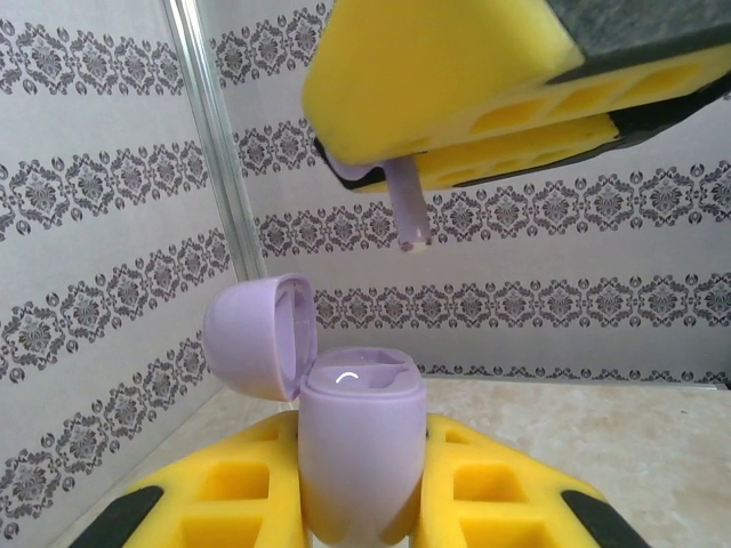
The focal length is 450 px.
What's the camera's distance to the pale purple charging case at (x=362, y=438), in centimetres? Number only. 6.7
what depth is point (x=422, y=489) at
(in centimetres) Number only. 7.2
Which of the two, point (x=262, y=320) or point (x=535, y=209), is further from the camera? point (x=535, y=209)
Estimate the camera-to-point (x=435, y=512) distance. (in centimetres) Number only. 6.4
